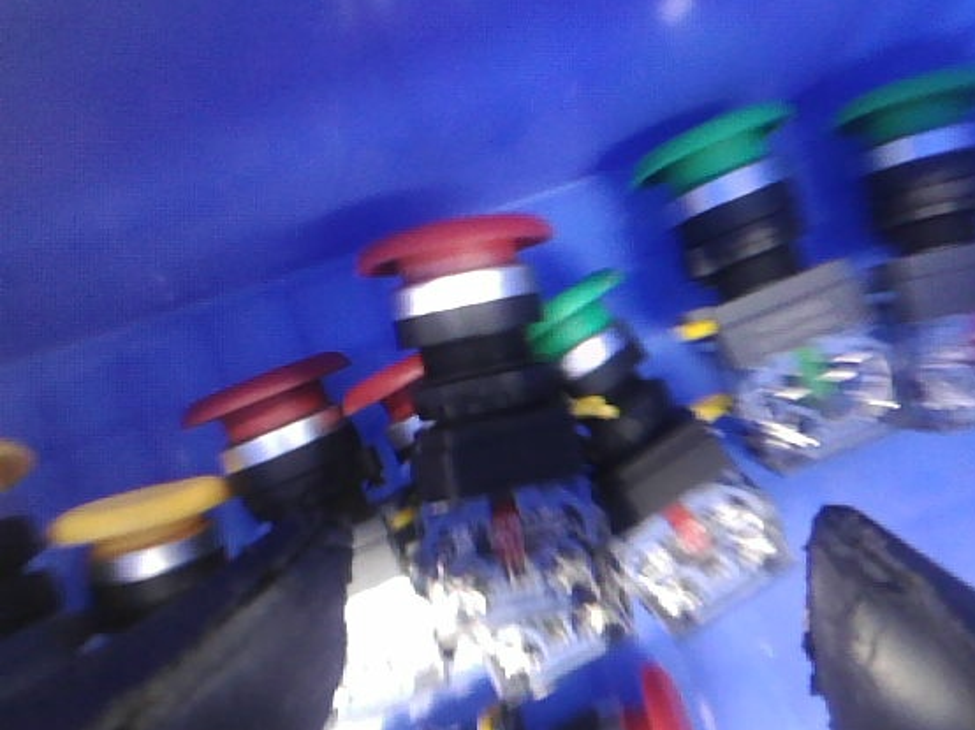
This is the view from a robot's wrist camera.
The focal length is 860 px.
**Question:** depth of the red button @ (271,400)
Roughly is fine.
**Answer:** 18 centimeters

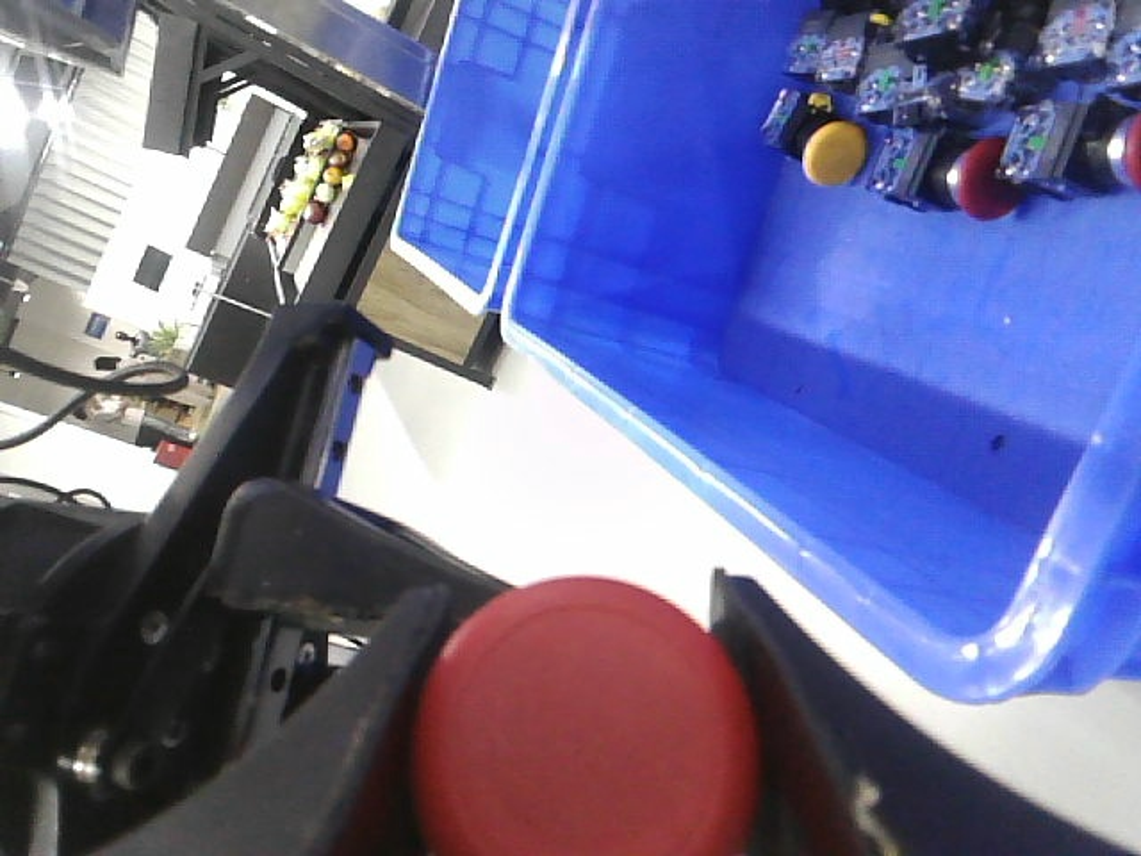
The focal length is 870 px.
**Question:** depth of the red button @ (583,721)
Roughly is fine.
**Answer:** 9 centimeters

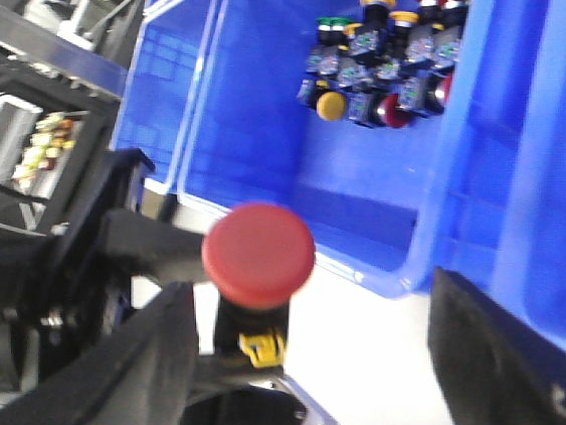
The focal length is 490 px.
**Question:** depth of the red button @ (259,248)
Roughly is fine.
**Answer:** 15 centimeters

